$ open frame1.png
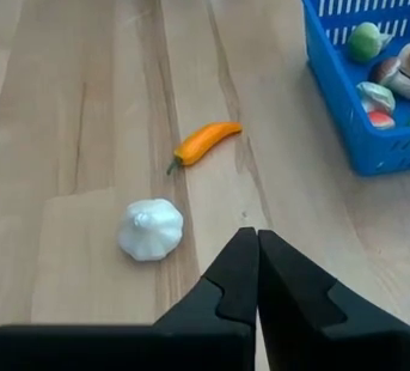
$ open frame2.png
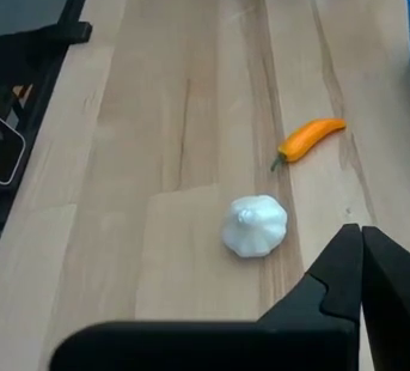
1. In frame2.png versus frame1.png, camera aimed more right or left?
left
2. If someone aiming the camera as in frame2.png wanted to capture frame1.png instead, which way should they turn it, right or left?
right
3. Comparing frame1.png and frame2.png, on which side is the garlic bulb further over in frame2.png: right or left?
right
